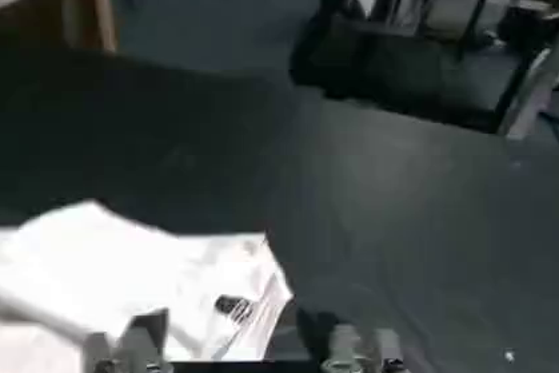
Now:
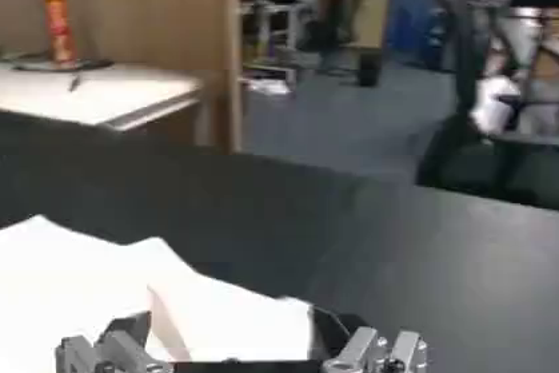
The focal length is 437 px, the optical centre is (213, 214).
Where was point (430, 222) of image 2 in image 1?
[228, 112]
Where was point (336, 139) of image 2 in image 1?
[234, 22]
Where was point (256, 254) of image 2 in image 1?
[66, 145]
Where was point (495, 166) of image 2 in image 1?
[355, 54]
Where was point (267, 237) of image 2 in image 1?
[80, 129]
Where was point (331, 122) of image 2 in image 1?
[230, 3]
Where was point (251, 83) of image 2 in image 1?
out of view
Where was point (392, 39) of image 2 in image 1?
out of view
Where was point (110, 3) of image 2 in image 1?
out of view
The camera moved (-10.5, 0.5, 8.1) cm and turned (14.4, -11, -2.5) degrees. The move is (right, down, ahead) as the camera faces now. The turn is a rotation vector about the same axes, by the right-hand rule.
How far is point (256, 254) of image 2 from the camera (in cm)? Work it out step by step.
In image 1: (66, 145)
Lens distortion: small
With the camera's turn undone = (66, 145) rotated by (-14.4, 11, 2.5) degrees = (157, 252)
Disparity in x = 157 - 256 = -99 px
Pixels from centre = 157 - 213 = -56 px
Depth = (focal length * move right - pixels from centre * move ahead) / disparity = (437 * (-10.5) - (-56) * 8.1) / (-99) = (-4588.5 - (-453.6)) / (-99) = -4134.9 / (-99) = 41.8 cm
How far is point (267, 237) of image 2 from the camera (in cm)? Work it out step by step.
In image 1: (80, 129)
Lens distortion: small
With the camera's turn undone = (80, 129) rotated by (-14.4, 11, 2.5) degrees = (171, 238)
Disparity in x = 171 - 267 = -96 px
Pixels from centre = 171 - 213 = -42 px
Depth = (focal length * move right - pixels from centre * move ahead) / disparity = (437 * (-10.5) - (-42) * 8.1) / (-96) = (-4588.5 - (-340.2)) / (-96) = -4248.3 / (-96) = 44.3 cm
